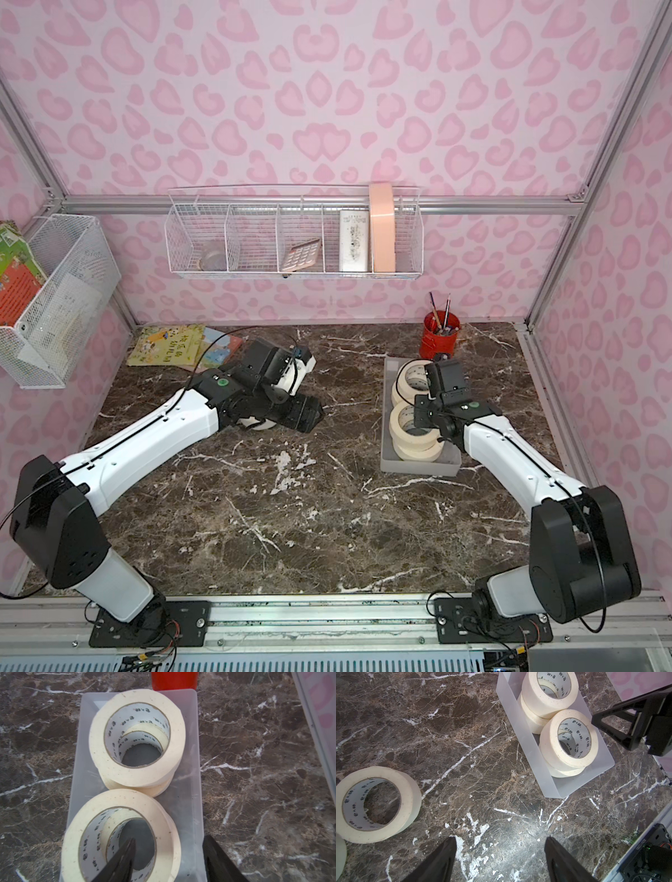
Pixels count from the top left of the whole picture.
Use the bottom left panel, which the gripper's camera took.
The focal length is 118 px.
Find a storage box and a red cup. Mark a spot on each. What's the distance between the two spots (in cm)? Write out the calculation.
Storage box: at (190, 773), depth ≈ 20.8 cm
Red cup: at (174, 681), depth ≈ 19.5 cm
Difference across the image ≈ 14.6 cm
Depth difference = 20.8 - 19.5 = 1.3 cm
Straight-line distance = sqrt(difference across the image^2 + depth difference^2) = sqrt(14.6^2 + 1.3^2) = 14.7 cm
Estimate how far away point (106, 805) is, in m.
0.127
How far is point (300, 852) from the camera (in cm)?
18.4
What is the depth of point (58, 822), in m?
0.200
